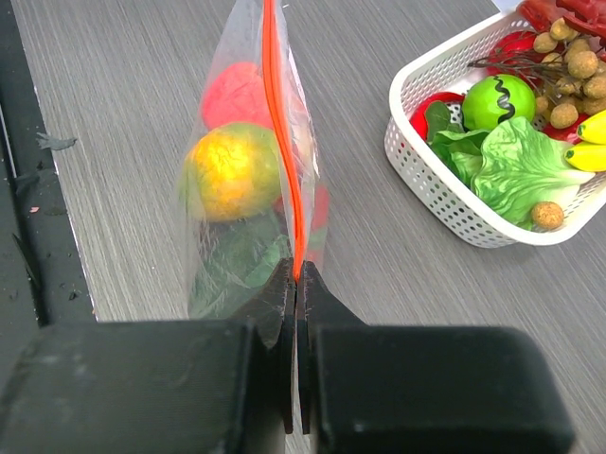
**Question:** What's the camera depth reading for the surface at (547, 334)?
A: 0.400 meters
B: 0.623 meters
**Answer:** A

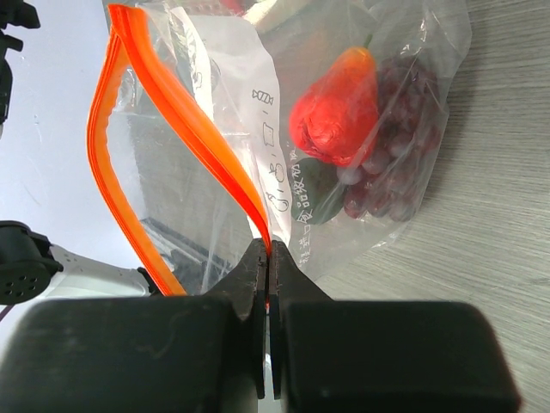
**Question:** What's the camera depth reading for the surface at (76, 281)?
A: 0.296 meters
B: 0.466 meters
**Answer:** B

